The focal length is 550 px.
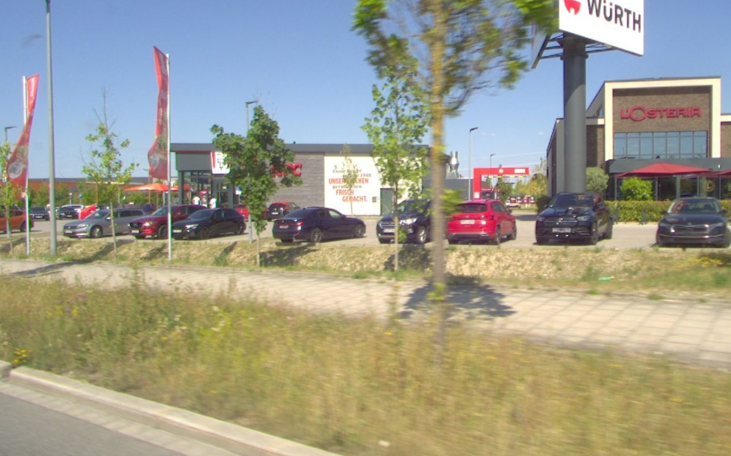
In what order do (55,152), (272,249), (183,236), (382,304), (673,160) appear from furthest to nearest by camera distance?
(673,160), (183,236), (272,249), (55,152), (382,304)

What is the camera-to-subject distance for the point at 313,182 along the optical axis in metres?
49.2

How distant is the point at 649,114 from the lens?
3821 centimetres

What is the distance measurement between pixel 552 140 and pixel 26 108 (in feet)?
127

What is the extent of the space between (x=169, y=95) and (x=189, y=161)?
35.0m

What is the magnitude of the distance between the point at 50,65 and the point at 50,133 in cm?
185

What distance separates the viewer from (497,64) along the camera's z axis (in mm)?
4654

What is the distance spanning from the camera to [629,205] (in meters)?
27.9

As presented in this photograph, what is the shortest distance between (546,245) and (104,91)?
1705 centimetres

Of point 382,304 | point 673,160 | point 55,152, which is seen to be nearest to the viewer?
point 382,304

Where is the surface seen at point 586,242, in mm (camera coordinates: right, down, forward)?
(7326, 496, 17705)

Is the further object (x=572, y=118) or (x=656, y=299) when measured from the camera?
(x=572, y=118)

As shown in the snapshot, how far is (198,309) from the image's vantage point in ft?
24.3

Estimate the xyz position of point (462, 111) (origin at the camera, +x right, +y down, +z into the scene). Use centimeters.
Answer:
(82, -94, 456)

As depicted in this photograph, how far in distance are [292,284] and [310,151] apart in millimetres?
39395

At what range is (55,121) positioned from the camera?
1682 centimetres

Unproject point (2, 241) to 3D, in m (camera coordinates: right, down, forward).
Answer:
(-19.08, 0.66, 32.04)

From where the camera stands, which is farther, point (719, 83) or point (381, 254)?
point (719, 83)

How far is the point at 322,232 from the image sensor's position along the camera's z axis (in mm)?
23641

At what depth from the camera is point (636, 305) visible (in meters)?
7.05

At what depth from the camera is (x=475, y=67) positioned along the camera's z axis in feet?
14.0

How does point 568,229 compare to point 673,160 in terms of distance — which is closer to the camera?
point 568,229

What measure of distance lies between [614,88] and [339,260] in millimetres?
28724
